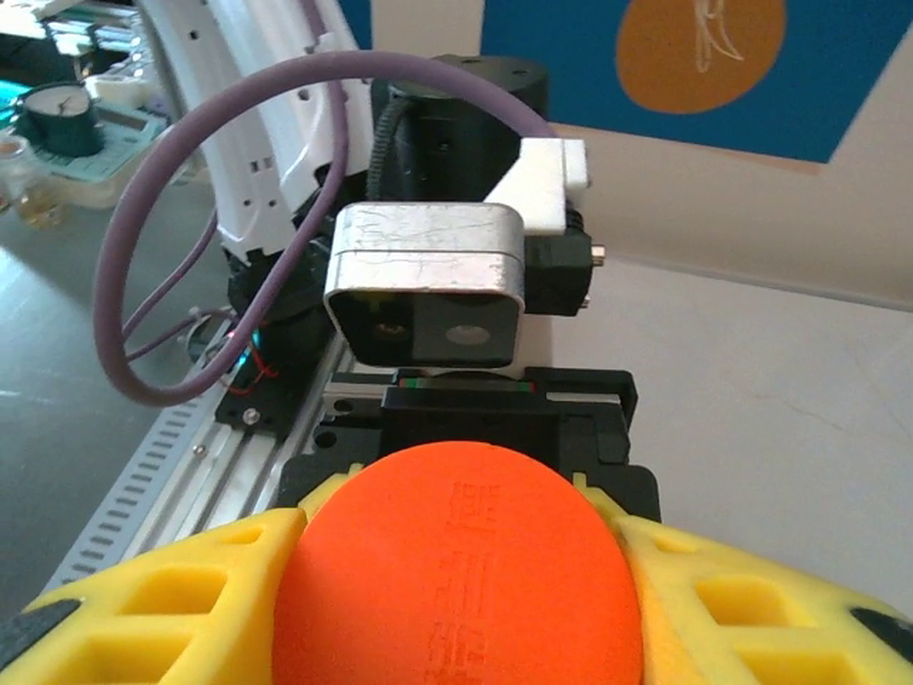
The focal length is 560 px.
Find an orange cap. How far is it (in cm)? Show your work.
Pixel: (458, 564)
Opposite edges: (290, 563), (625, 563)
Span in the image = 625 - 290 = 335 px
Actual span ~ 4.4 cm
Depth = focal length * actual span / span in the image = 560 * 4.4 / 335 = 7.4 cm
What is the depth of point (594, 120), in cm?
65.0
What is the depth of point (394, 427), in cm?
16.5
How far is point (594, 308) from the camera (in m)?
0.634
